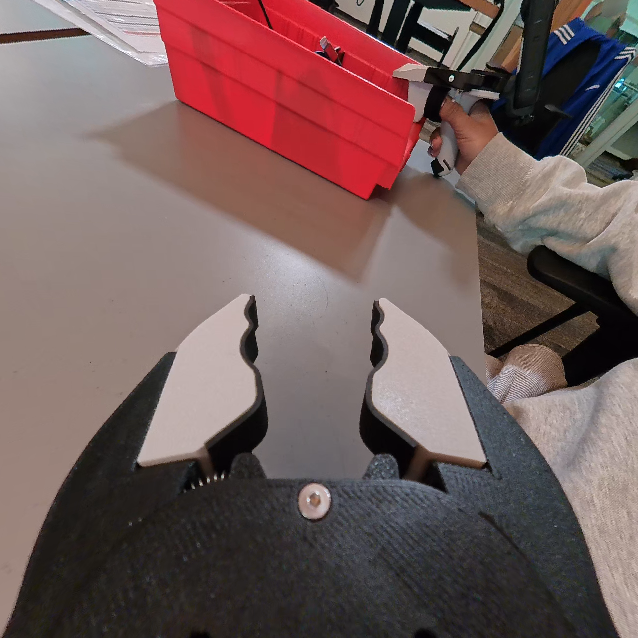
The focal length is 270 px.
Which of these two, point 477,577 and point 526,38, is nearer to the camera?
point 477,577

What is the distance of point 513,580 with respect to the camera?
41 millimetres

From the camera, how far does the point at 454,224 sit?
0.36m

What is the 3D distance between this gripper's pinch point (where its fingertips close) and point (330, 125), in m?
0.23

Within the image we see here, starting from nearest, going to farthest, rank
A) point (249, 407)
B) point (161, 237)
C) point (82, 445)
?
1. point (249, 407)
2. point (82, 445)
3. point (161, 237)

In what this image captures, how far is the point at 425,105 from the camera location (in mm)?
370

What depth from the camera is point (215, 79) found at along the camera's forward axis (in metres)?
0.29

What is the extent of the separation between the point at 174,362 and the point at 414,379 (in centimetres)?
7.6

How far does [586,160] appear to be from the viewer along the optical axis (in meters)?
2.92

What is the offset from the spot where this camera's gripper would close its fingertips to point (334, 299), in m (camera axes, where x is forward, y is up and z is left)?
(0.083, 0.007, -0.015)

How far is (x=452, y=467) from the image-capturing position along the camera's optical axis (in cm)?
5.9

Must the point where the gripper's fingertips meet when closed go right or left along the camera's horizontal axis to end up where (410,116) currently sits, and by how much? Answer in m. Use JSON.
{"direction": "right", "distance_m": 0.084}

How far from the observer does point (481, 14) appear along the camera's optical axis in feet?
3.47

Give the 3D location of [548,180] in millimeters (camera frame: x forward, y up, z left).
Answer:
(368, 190, -316)

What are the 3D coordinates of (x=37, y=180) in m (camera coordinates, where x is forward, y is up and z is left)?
(0.204, 0.105, 0.215)

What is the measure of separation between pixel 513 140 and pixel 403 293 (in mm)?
2365

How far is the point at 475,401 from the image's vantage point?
7.3 cm

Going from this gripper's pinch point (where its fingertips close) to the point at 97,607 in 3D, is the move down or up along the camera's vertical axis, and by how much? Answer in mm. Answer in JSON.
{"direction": "down", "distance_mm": 51}

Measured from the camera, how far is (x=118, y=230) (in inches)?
7.94

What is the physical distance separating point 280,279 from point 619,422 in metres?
0.28

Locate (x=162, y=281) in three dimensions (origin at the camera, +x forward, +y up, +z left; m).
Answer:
(0.189, 0.026, 0.110)

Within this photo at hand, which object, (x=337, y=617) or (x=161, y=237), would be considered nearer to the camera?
(x=337, y=617)

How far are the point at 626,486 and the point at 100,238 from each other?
38.9cm

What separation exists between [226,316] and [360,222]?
9.26 inches

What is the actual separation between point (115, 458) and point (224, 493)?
0.03 metres

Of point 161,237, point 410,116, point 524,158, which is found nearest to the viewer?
point 161,237
